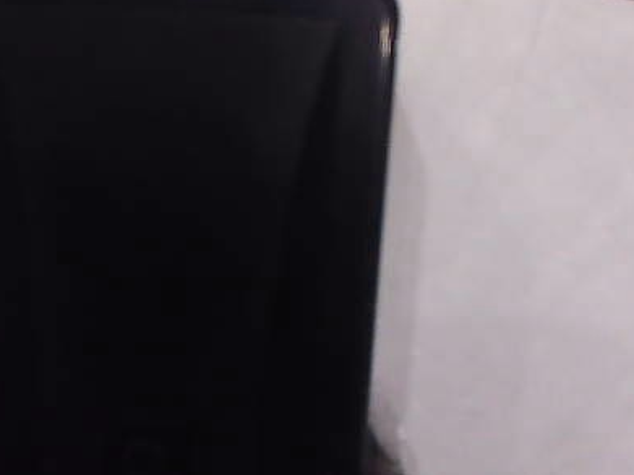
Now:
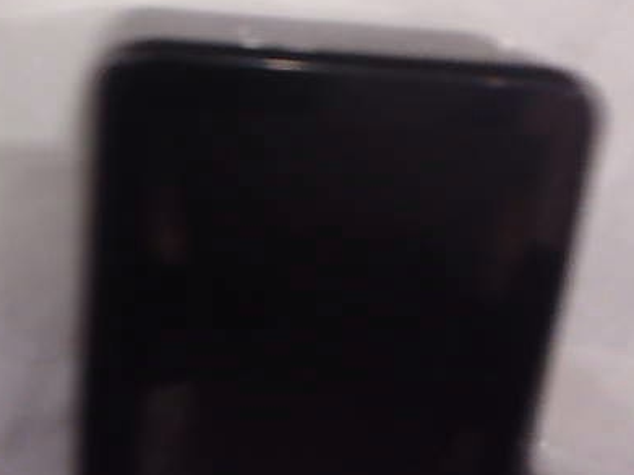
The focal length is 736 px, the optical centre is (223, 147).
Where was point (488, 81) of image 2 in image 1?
moved
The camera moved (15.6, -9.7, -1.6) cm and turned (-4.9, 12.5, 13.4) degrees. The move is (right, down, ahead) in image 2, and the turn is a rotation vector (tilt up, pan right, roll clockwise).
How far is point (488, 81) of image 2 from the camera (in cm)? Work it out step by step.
Same point in image 1: it moved, so can't triangulate
Estimated depth: about 8.1 cm
